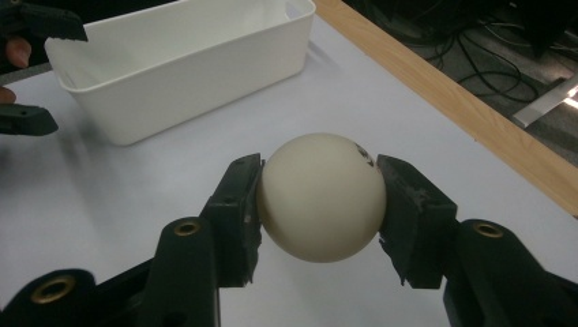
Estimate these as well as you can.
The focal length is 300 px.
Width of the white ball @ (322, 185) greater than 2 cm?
yes
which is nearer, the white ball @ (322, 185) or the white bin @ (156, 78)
the white ball
